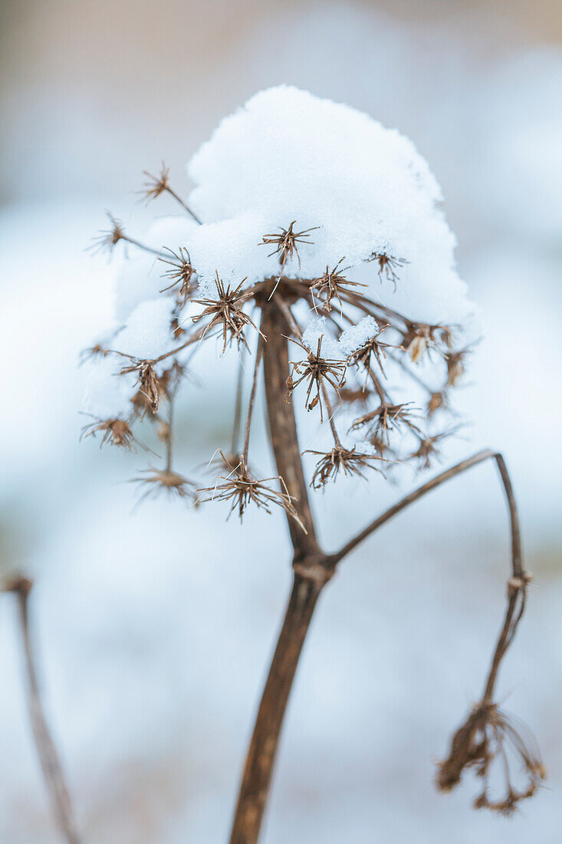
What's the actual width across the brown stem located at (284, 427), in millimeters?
4
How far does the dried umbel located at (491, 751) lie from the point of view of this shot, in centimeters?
16.0
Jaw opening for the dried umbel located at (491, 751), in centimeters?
1.8
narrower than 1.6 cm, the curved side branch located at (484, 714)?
No
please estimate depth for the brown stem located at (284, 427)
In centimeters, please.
13.9
